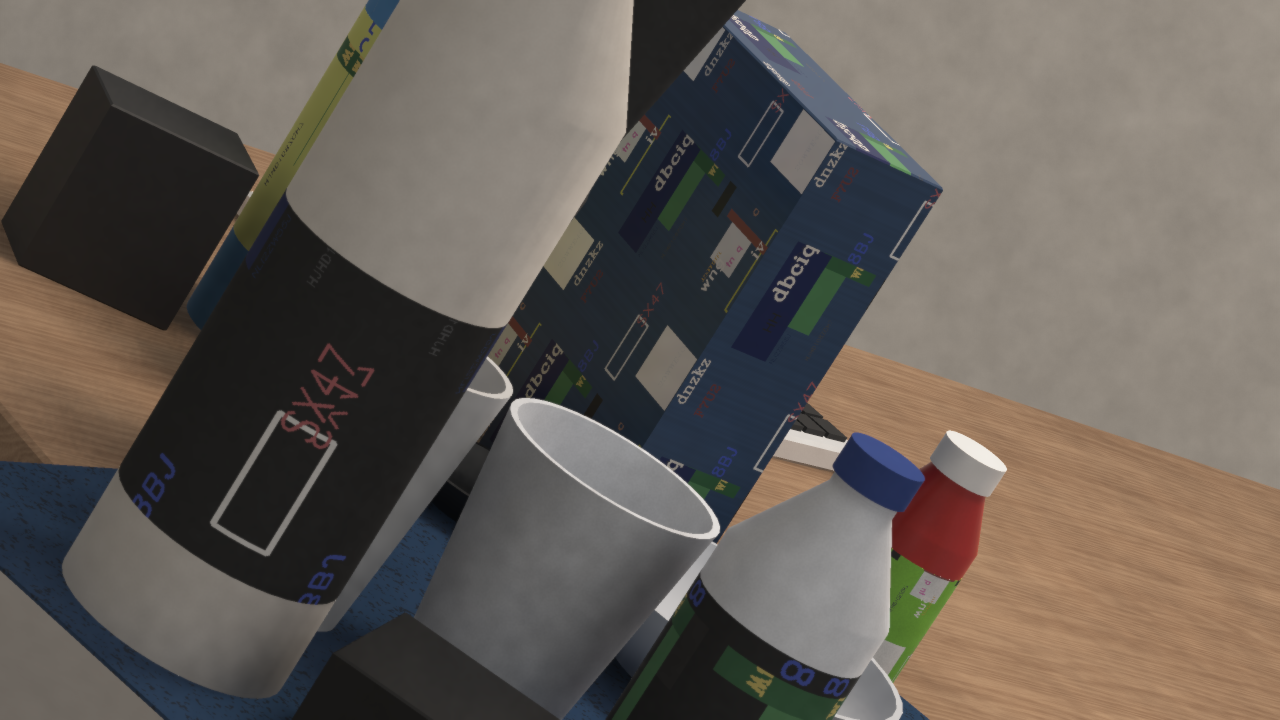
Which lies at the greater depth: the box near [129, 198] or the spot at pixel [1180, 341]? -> The spot at pixel [1180, 341].
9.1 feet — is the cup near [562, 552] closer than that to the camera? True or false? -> True.
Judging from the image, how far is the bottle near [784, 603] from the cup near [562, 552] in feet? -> 0.3 feet.
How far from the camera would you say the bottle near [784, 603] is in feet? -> 5.2 feet.
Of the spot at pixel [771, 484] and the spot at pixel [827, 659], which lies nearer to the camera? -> The spot at pixel [827, 659].
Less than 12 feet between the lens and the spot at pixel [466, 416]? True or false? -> True.
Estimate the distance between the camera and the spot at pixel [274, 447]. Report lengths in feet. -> 5.1 feet.
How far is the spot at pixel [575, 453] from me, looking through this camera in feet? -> 5.6 feet.
